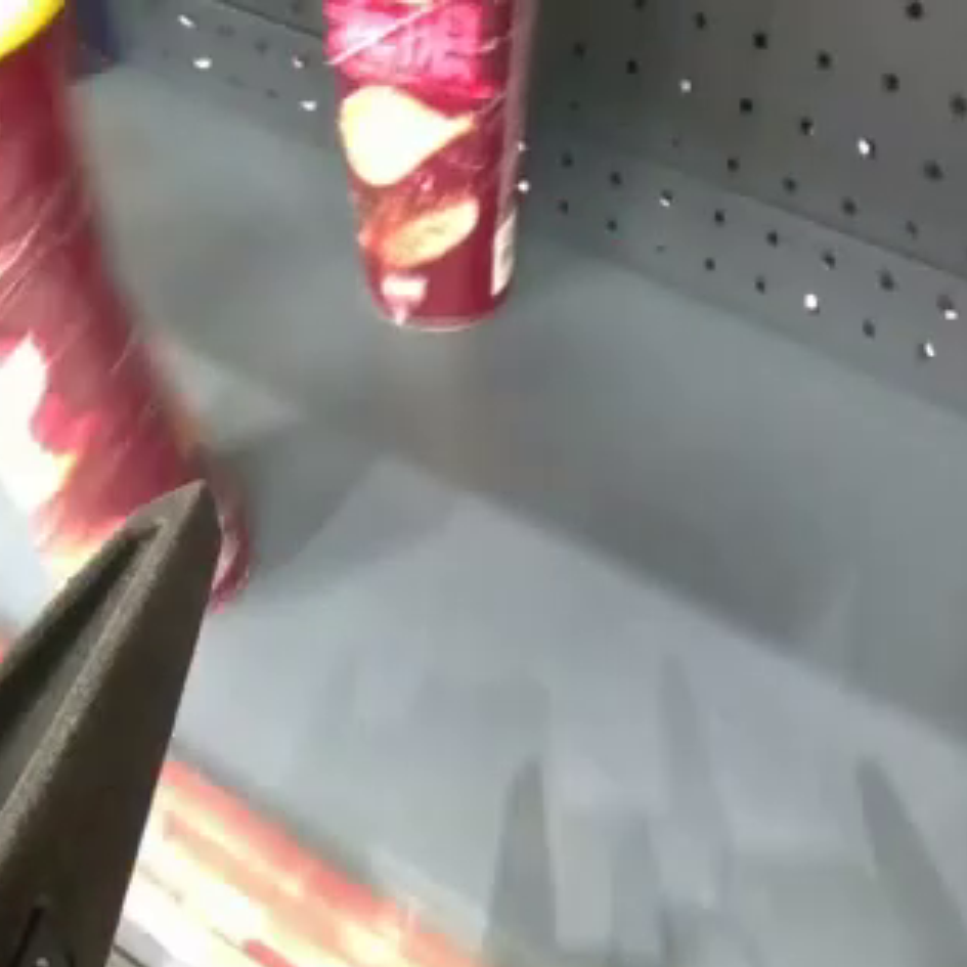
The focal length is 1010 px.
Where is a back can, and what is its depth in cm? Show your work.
Pixel: (428, 155)
Endpoints: (348, 165), (520, 165)
Apparent size = 520 - 348 = 172 px
Actual size: about 6.8 cm
Distance from the camera = focal length * actual size / apparent size = 1010 * 6.8 / 172 = 39.9 cm
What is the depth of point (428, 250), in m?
0.421
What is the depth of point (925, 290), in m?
0.397
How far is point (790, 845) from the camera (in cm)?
32.6
